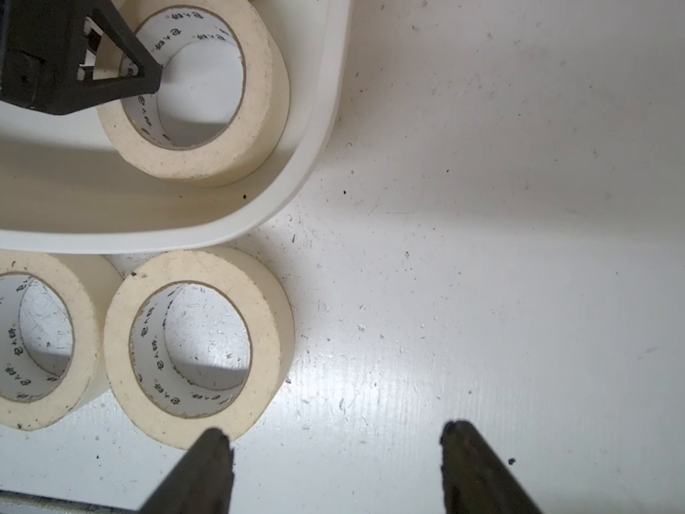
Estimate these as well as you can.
Prompt: What is the distance that the fingertips are from the roll at column 168, row 405?
A) 10.6 cm
B) 18.2 cm
Response: B

